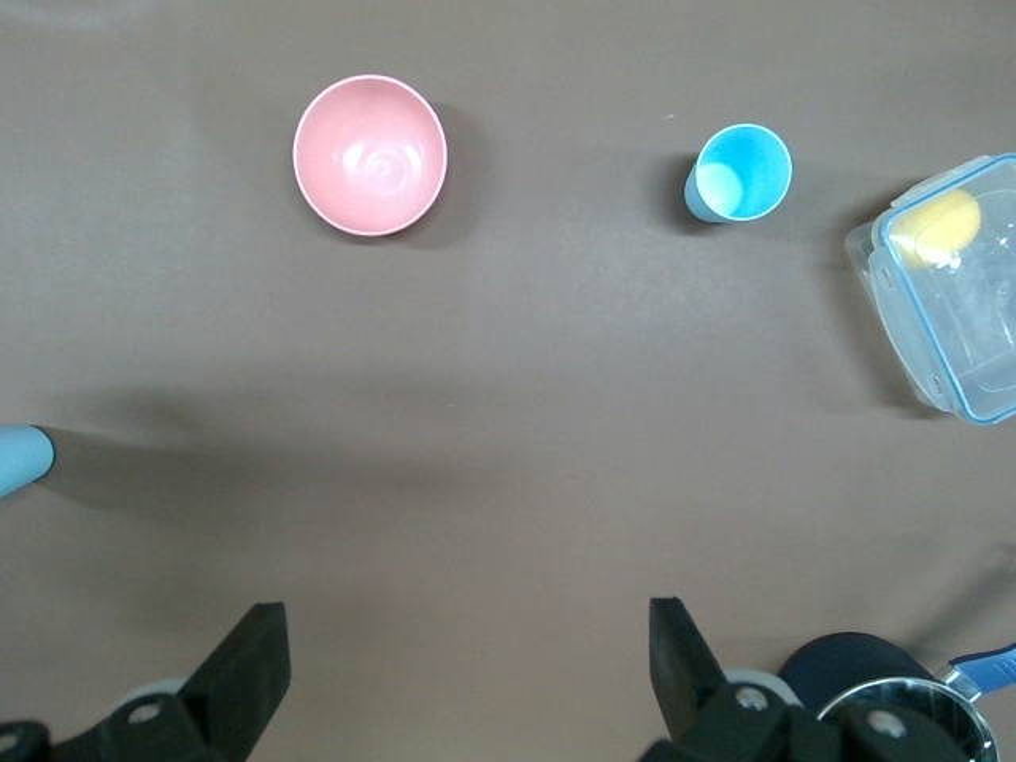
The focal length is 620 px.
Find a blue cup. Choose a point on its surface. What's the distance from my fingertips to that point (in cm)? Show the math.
Where the fingertips would meet: pixel (471, 607), depth ≈ 16.4 cm
Blue cup: pixel (738, 181), depth ≈ 55.7 cm
Ahead = object depth − fingertip depth = 55.7 − 16.4 = 39.3 cm
Right of the fingertips ≈ 21.8 cm
Down from the fingertips ≈ -24.4 cm
Total distance = √(ahead² + right² + down²) = √(39.3² + 21.8² + (-24.4)²) = 51.1 cm
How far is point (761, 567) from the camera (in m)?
0.61
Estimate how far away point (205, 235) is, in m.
0.59
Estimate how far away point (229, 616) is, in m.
0.64
